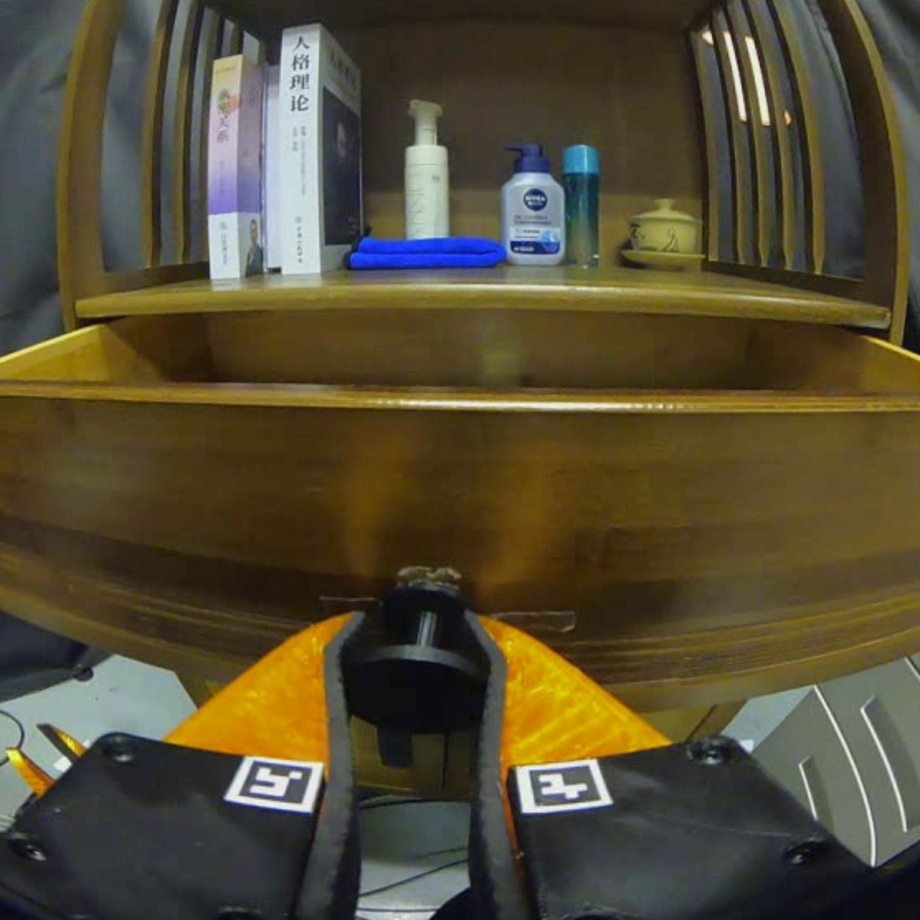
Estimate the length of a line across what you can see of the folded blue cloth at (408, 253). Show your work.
Real size ≈ 13.8 cm
Edges: (349, 253), (506, 253)
Size in the image = 506 - 349 = 157 px
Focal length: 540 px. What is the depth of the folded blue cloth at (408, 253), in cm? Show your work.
Distance from the camera = focal length · real size / size in the image = 540 · 13.8 / 157 = 47.5 cm
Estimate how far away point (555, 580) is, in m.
0.143
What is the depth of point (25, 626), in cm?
77.7
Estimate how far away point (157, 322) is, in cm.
36.6
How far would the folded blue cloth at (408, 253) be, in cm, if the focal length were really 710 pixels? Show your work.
Distance from the camera = focal length · real size / size in the image = 710 · 13.8 / 157 = 62.4 cm
